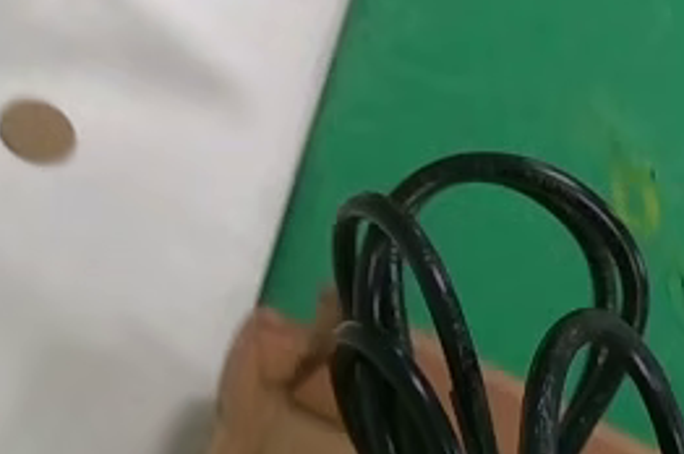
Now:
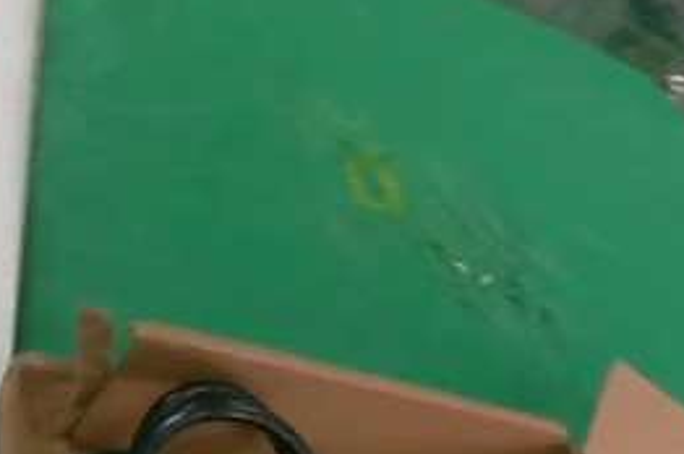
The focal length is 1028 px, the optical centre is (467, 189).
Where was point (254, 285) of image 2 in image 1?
[492, 279]
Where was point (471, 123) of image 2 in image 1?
out of view
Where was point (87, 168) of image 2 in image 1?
[365, 129]
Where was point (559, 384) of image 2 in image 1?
out of view
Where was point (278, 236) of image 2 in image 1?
[527, 233]
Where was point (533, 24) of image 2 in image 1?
out of view
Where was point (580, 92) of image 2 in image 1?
out of view
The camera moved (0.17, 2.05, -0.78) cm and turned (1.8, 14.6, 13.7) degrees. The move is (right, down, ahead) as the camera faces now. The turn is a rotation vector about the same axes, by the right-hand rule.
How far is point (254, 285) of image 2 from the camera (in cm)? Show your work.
Match in image 1: (492, 279)
Lens distortion: small
Corrected for the turn = (492, 279) rotated by (-1.8, -14.6, -13.7) degrees = (253, 337)
Disparity in y = 337 - 285 = 52 px
Pixels from centre = 337 - 189 = 148 px
Depth = (focal length * move down - pixels from centre * move ahead) / disparity = (1028 * 2.05 - 148 * (-0.78)) / 52 = (2107.4 - (-115.44)) / 52 = 2222.84 / 52 = 42.7 cm
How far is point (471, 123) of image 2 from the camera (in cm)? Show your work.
Match in image 1: out of view, so can't triangulate
Estimated depth ~ 66.1 cm
